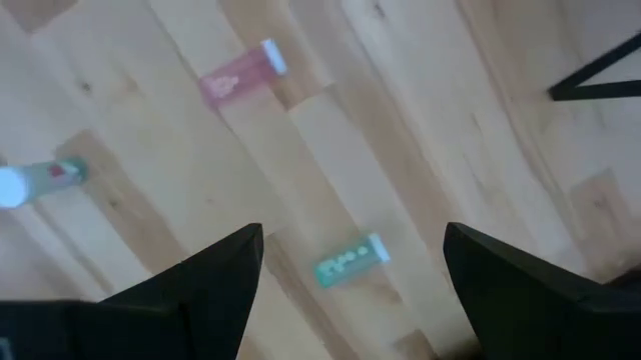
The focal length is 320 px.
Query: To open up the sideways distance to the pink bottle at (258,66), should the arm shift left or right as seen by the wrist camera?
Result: right
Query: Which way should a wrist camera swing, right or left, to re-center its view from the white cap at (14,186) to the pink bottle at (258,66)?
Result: right
